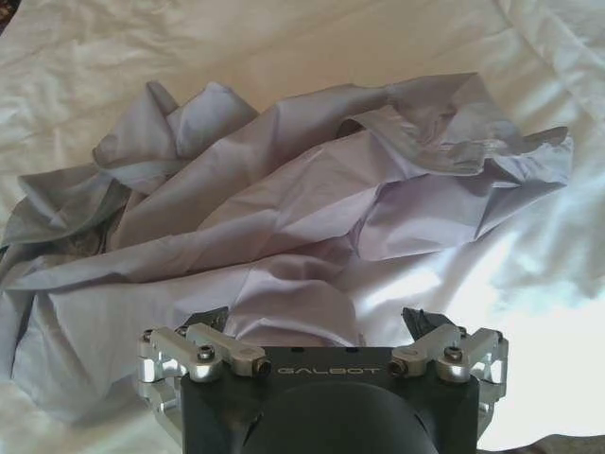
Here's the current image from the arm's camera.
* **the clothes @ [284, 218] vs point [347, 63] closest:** the clothes @ [284, 218]
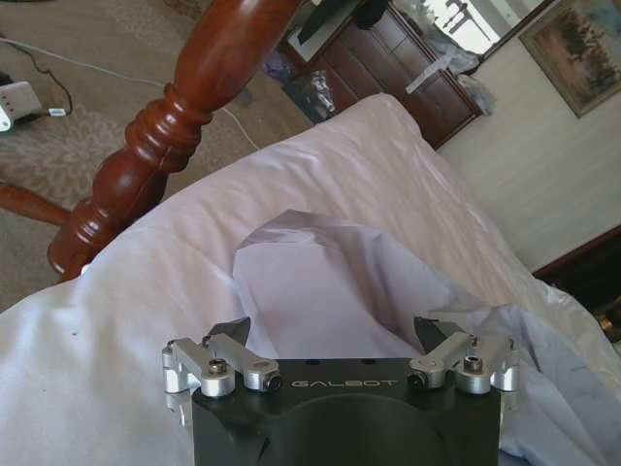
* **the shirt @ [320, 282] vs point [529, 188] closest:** the shirt @ [320, 282]
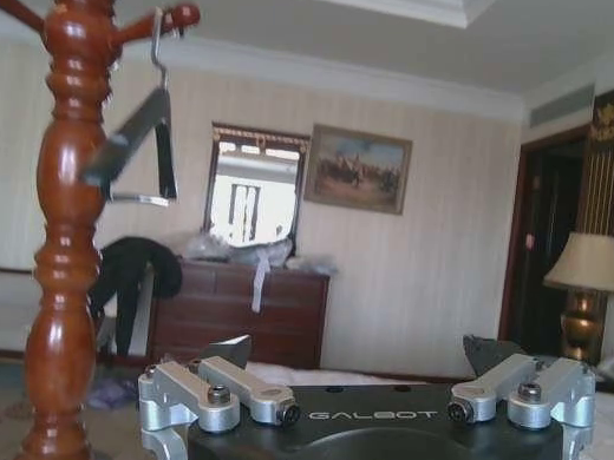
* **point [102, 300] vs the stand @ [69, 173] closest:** the stand @ [69, 173]
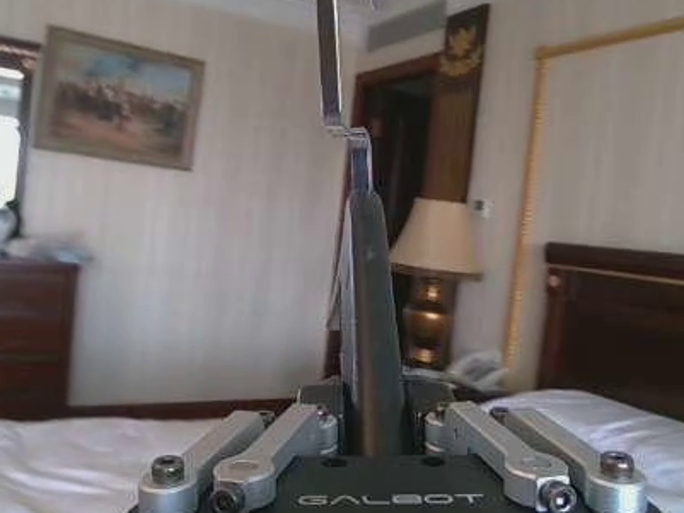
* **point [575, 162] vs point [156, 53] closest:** point [575, 162]
